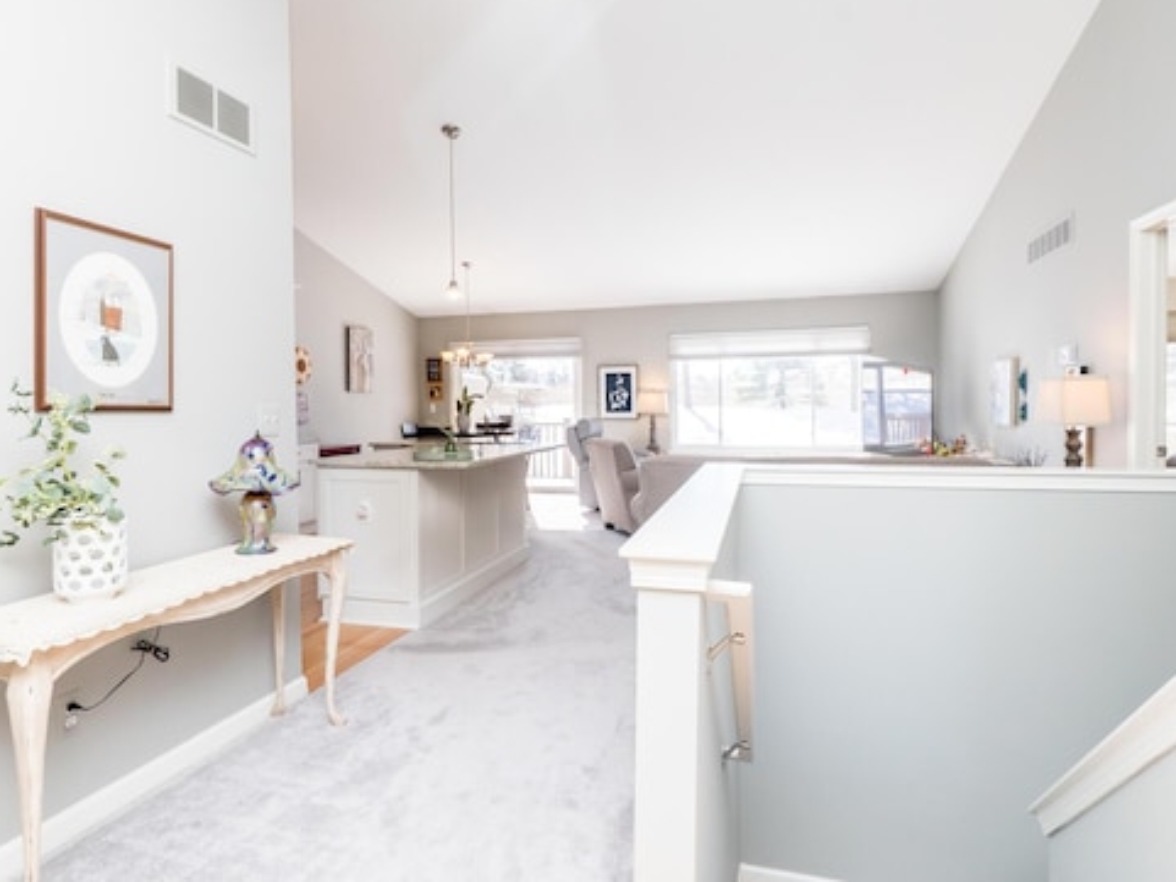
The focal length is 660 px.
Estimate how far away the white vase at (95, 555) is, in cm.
170.7
